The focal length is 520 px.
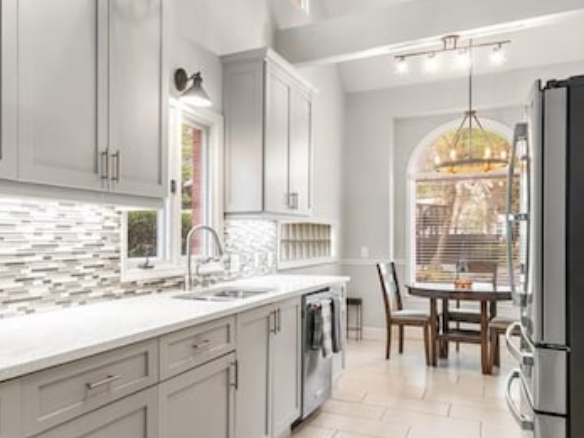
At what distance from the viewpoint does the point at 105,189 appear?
205 centimetres

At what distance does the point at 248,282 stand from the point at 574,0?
3141 millimetres

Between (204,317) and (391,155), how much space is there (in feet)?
16.8

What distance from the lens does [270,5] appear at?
15.5 feet

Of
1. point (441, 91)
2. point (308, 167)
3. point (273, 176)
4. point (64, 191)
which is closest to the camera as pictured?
point (64, 191)

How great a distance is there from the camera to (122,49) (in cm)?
217

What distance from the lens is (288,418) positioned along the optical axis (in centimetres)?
314

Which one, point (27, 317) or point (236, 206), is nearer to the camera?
point (27, 317)

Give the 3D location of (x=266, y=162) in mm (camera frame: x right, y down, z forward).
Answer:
(-200, -404, 3792)

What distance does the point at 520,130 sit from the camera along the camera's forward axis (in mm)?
2454

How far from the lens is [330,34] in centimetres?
478

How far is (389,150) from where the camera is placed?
684 centimetres

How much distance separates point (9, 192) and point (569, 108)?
199cm

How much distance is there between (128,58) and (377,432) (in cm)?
274

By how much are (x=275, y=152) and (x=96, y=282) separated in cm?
186

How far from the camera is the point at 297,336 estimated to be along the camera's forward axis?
3271 mm

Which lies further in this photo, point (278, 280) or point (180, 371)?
point (278, 280)

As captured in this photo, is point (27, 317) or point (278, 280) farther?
point (278, 280)

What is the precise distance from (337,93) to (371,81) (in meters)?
0.48

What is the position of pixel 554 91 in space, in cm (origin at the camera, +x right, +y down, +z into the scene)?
(94, -46, 206)

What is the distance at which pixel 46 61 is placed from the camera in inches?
69.5

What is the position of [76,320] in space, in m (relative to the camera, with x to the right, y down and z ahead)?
(-0.85, 0.40, 1.94)

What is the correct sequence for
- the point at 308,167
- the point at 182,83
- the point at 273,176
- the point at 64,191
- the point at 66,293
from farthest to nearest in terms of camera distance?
the point at 308,167
the point at 273,176
the point at 182,83
the point at 66,293
the point at 64,191
